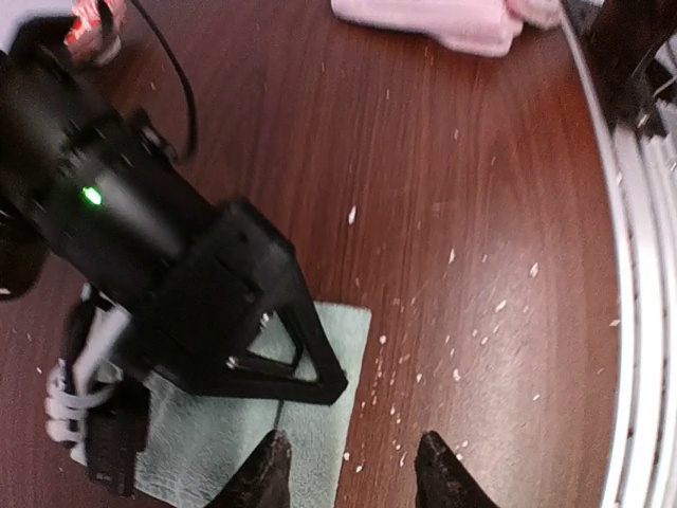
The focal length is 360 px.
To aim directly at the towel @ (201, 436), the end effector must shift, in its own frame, down.
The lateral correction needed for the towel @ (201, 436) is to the left.
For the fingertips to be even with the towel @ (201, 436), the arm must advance 5.9 centimeters.
